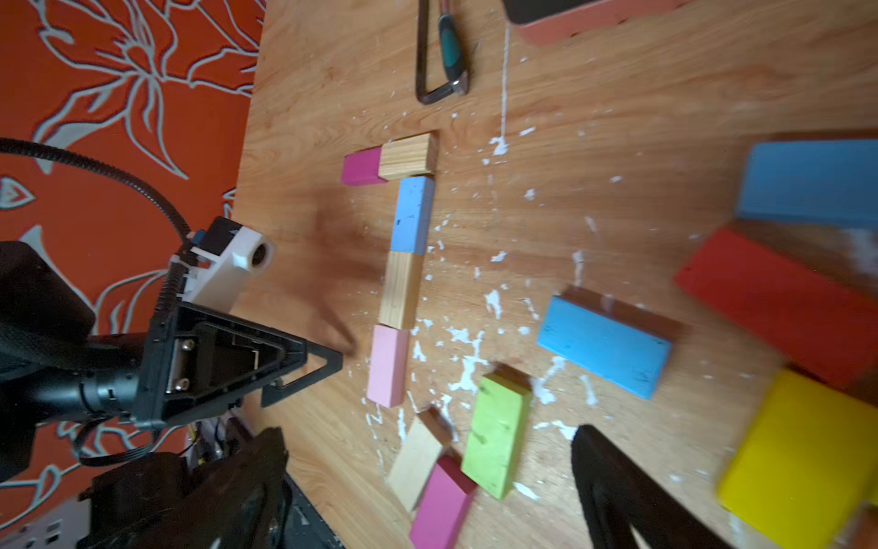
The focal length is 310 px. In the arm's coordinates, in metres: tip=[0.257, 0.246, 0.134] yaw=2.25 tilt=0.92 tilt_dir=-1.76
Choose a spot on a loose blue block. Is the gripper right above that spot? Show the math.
Loose blue block: at (603, 352)
Spot straight below the gripper: (561, 389)
Gap right in the image ≈ 0.028 m
Gap up in the image ≈ 0.022 m
Image right, in the arm's axes = (cos(yaw), sin(yaw)) = (cos(2.25), sin(2.25)) = (-0.628, 0.778)
Image up, in the arm's axes = (-sin(yaw), cos(yaw)) = (-0.778, -0.628)
Move = gap right × image right + gap up × image up = 0.028 × (-0.628, 0.778) + 0.022 × (-0.778, -0.628) = (-0.035, 0.008) m
Goal = tip + move = (0.257, 0.246) + (-0.035, 0.008) = (0.222, 0.254) m
Length of the move = √((-0.035)² + 0.008²) = 0.036 m
Lined up (within 0.02 m)? 0.036 ≥ 0.02, so no
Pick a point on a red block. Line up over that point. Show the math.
Red block: at (779, 294)
Spot straight below the gripper: (561, 389)
Gap right in the image ≈ 0.093 m
Gap up in the image ≈ 0.046 m
Image right, in the arm's axes = (cos(yaw), sin(yaw)) = (cos(2.25), sin(2.25)) = (-0.628, 0.778)
Image up, in the arm's axes = (-sin(yaw), cos(yaw)) = (-0.778, -0.628)
Move = gap right × image right + gap up × image up = 0.093 × (-0.628, 0.778) + 0.046 × (-0.778, -0.628) = (-0.094, 0.043) m
Goal = tip + move = (0.257, 0.246) + (-0.094, 0.043) = (0.163, 0.289) m
Length of the move = √((-0.094)² + 0.043²) = 0.103 m
Already lined up (within 0.02 m)? 0.103 ≥ 0.02, so no
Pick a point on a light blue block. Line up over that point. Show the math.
Light blue block: at (413, 215)
Spot straight below the gripper: (561, 389)
Gap right in the image ≈ -0.105 m
Gap up in the image ≈ 0.121 m
Image right, in the arm's axes = (cos(yaw), sin(yaw)) = (cos(2.25), sin(2.25)) = (-0.628, 0.778)
Image up, in the arm's axes = (-sin(yaw), cos(yaw)) = (-0.778, -0.628)
Move = gap right × image right + gap up × image up = -0.105 × (-0.628, 0.778) + 0.121 × (-0.778, -0.628) = (-0.028, -0.158) m
Goal = tip + move = (0.257, 0.246) + (-0.028, -0.158) = (0.229, 0.088) m
Length of the move = √((-0.028)² + (-0.158)²) = 0.160 m
Already lined up (within 0.02 m)? 0.160 ≥ 0.02, so no
